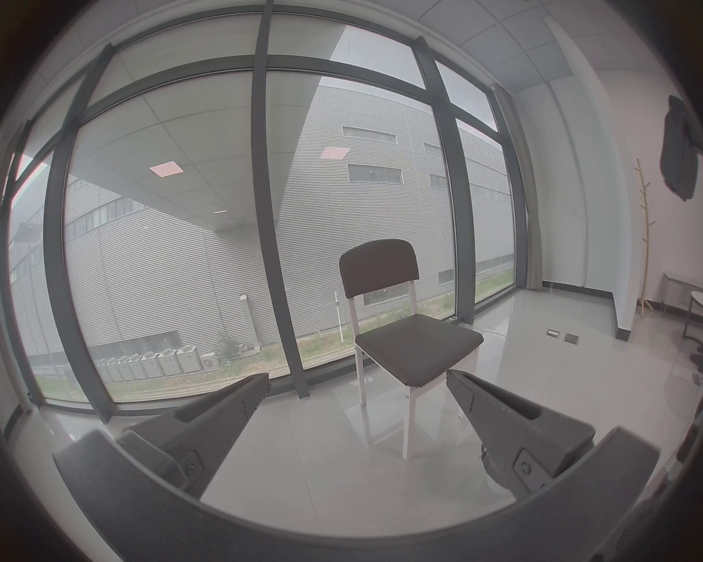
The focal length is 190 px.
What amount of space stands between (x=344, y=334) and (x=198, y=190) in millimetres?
1155

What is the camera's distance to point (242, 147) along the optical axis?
2.392 feet

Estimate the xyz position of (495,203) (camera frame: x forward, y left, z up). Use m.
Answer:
(1.747, -1.657, 0.898)

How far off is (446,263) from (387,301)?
676 millimetres

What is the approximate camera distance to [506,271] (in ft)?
6.581

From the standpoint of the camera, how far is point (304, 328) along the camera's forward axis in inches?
43.14

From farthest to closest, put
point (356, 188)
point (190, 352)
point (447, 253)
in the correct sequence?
1. point (447, 253)
2. point (356, 188)
3. point (190, 352)

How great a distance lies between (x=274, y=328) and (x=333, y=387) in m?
0.486

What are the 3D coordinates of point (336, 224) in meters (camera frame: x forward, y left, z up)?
(1.092, 0.084, 0.337)

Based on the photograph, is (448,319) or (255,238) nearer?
(255,238)

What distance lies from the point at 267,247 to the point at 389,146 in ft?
3.619

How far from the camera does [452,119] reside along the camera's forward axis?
1.178 metres

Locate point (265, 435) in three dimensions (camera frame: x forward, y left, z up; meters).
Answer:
(0.695, 0.403, -0.733)

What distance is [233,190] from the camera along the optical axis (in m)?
0.751

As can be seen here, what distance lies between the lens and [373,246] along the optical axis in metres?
0.788

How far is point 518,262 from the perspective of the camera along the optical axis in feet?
6.872

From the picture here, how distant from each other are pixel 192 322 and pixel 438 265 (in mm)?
1732

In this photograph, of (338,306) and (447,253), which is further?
(447,253)

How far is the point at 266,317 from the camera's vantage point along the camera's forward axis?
0.980 m

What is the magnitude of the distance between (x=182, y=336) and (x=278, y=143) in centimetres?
113.4

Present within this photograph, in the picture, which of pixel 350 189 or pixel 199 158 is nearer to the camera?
pixel 199 158

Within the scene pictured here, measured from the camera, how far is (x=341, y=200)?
108.2cm

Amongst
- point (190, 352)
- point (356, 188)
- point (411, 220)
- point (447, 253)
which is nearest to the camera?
point (190, 352)
